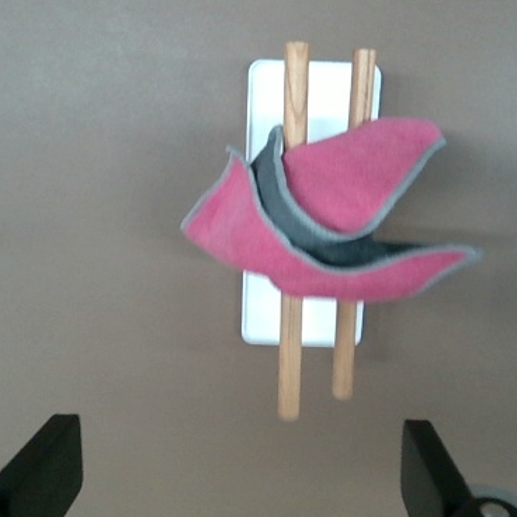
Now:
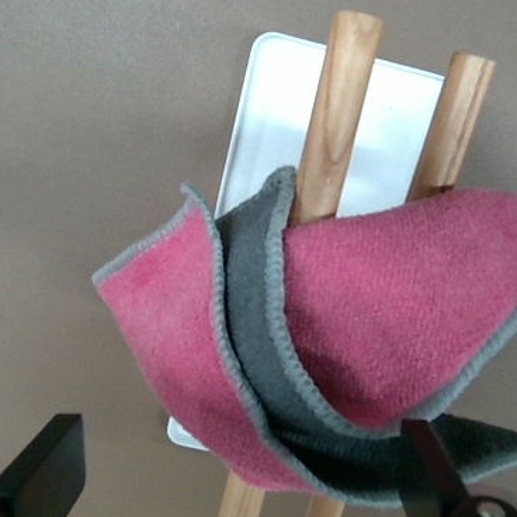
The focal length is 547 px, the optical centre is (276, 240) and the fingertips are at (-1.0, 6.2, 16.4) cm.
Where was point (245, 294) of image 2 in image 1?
[268, 188]
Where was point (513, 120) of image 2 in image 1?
[422, 81]
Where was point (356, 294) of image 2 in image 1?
[322, 177]
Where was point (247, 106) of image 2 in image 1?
[252, 107]
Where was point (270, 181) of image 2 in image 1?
[270, 135]
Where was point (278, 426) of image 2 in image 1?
[295, 247]
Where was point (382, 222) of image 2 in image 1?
[329, 141]
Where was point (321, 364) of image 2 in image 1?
[312, 211]
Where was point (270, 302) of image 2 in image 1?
[280, 186]
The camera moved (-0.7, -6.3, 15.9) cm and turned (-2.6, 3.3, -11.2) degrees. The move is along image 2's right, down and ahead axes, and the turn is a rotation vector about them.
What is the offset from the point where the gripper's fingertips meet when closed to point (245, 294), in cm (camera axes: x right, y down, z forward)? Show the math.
Same point in image 1: (268, 188)
Lens distortion: small
With the camera's turn undone = (268, 188) rotated by (2.6, -3.3, 11.2) degrees = (249, 159)
Parallax in y = 159 - 294 = -135 px
Pixels from centre = 159 - 240 = -81 px
Depth = (focal length * move down - pixels from centre * move ahead) / parallax = (547 * (-6.3) - (-81) * 15.9) / (-135) = (-3446.1 - (-1287.9)) / (-135) = -2158.2 / (-135) = 16.0 cm
Right of the camera = (x - centre x) * depth / focal length = (245 - 276) * 16.0 / 547 = -0.9 cm
Down from the camera = (y - centre y) * depth / focal length = (294 - 240) * 16.0 / 547 = 1.6 cm
Offset = (right, down, depth) - fingertips = (-0.9, 1.6, 16.0) - (-1.0, 6.2, 16.4) = (0.1, -4.6, -0.4) cm
Would closing now pinch that exact spot? no
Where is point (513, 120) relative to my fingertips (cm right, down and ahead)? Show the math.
Same point in image 1: (422, 81)
Lens distortion: small
With the camera's turn undone = (422, 81) rotated by (2.6, -3.3, 11.2) degrees = (421, 85)
Parallax in x = 421 - 513 = -92 px
Pixels from centre = 421 - 276 = 145 px
Depth = (focal length * move right - pixels from centre * move ahead) / parallax = (547 * (-0.7) - 145 * 15.9) / (-92) = (-382.9 - 2305.5) / (-92) = -2688.4 / (-92) = 29.2 cm
Right of the camera = (x - centre x) * depth / focal length = (513 - 276) * 29.2 / 547 = 12.7 cm
Down from the camera = (y - centre y) * depth / focal length = (120 - 240) * 29.2 / 547 = -6.4 cm
Offset = (right, down, depth) - fingertips = (12.7, -6.4, 29.2) - (-1.0, 6.2, 16.4) = (13.7, -12.6, 12.8) cm
Would closing now pinch that exact spot? no
